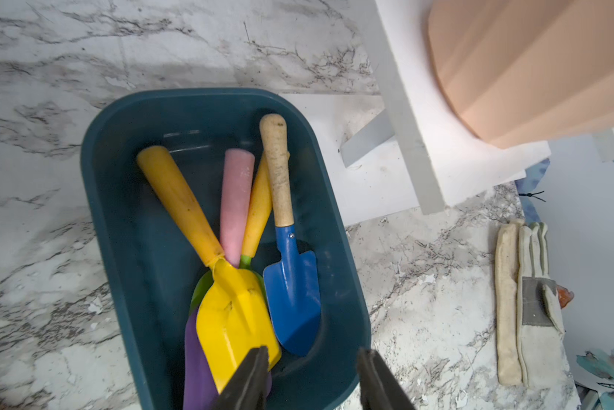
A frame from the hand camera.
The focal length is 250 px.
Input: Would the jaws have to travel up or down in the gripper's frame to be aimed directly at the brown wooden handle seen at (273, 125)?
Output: Up.
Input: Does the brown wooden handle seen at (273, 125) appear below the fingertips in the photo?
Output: No.
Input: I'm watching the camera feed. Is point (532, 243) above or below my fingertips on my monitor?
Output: Above.
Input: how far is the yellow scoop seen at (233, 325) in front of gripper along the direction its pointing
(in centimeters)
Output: 7.5 cm.
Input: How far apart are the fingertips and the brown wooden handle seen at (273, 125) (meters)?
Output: 0.166 m.
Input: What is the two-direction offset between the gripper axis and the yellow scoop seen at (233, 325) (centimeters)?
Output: 6.1 cm left, then 6.7 cm down.
